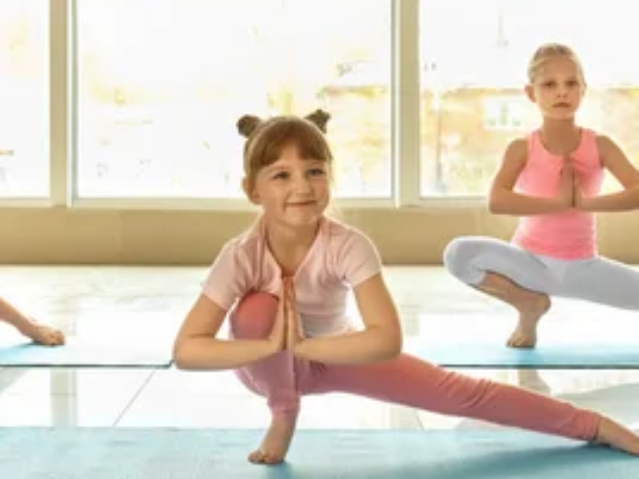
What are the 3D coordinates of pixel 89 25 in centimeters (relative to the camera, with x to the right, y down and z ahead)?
(-109, -102, 740)

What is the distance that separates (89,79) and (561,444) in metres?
5.24

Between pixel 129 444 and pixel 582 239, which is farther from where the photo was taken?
pixel 582 239

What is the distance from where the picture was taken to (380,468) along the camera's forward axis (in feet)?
7.64

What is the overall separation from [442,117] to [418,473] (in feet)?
17.1

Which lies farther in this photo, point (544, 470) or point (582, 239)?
point (582, 239)

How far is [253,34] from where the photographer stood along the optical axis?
744cm

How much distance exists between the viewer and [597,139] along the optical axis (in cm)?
386

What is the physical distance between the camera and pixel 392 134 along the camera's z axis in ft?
24.4

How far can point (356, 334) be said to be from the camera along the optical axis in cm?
225

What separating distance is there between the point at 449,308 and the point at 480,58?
270cm

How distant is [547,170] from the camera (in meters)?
3.82

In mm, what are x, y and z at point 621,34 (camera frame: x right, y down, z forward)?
(1412, -961, 7421)

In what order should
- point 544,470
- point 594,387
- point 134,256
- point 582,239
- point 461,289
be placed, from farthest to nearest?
point 134,256
point 461,289
point 582,239
point 594,387
point 544,470

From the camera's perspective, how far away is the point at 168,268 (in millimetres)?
7075

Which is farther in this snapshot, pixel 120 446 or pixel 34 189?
pixel 34 189

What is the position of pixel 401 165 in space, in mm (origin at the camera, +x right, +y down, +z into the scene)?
(383, -344, 7332)

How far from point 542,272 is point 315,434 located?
1.32 metres

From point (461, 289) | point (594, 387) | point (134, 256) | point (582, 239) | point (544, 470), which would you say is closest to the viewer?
point (544, 470)

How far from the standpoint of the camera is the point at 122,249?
7266 mm

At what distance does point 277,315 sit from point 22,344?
72.7 inches

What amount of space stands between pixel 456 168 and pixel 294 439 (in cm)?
491

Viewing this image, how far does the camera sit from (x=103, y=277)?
6421 mm
